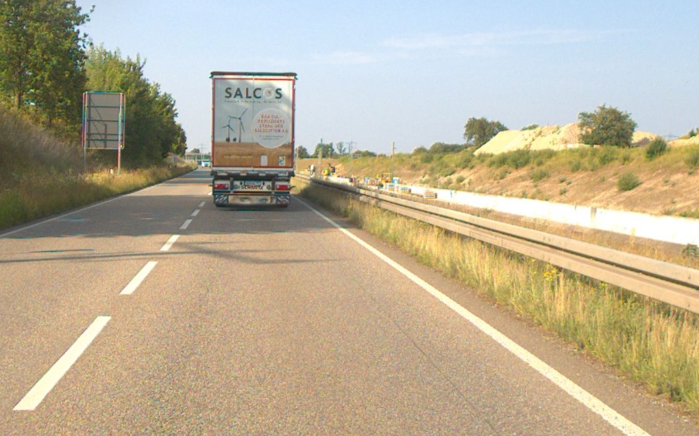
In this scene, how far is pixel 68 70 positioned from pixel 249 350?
2398 inches

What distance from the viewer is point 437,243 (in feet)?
56.2

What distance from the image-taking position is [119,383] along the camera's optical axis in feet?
25.1

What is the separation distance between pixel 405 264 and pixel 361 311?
5.39 metres

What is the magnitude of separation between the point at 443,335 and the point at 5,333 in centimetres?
392

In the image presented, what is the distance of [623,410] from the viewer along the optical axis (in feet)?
23.4

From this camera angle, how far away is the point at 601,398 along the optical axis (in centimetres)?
742

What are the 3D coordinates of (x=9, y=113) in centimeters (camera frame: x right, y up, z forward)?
(-1996, 582, 6360)

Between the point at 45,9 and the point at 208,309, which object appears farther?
the point at 45,9

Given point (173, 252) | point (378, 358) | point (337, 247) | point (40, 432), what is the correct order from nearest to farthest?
point (40, 432) → point (378, 358) → point (173, 252) → point (337, 247)

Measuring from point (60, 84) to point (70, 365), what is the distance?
61.1m

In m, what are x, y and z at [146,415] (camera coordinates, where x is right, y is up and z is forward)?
(-1.25, -1.16, 6.82)

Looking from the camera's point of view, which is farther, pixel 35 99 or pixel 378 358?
pixel 35 99

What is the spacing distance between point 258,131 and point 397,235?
500 inches

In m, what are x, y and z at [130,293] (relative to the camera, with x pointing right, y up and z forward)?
(-2.53, -0.83, 12.71)

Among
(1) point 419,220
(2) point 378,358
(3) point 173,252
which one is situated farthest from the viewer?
(1) point 419,220

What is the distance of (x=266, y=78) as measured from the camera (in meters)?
32.7

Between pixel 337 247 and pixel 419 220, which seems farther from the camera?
pixel 419 220

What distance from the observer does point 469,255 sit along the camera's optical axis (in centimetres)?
1448

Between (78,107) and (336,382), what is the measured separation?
223ft

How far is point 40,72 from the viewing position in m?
65.1

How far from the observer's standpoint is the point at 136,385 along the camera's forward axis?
759cm

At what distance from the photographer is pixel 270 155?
32839 millimetres
